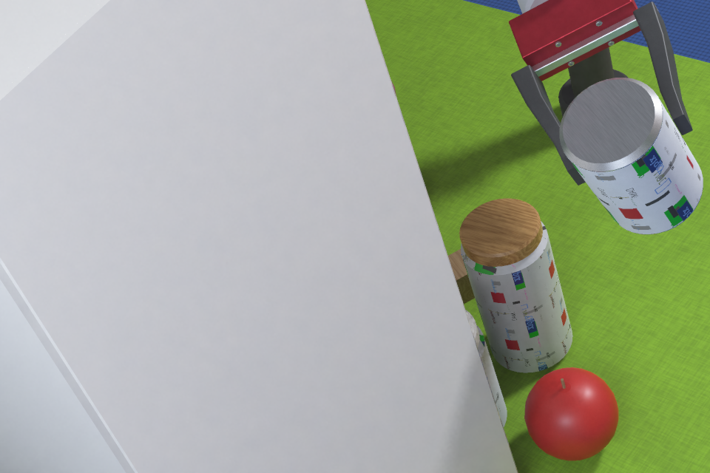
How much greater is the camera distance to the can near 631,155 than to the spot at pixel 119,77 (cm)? Around 28.3 cm.
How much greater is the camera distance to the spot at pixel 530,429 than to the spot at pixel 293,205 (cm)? Around 33.9 cm.
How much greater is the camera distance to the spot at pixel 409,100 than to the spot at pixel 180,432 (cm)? Around 77.4 cm.
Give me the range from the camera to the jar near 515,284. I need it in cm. Around 114.4 cm.
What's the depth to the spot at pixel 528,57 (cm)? Around 107.2 cm.
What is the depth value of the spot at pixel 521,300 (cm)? Around 115.7 cm.
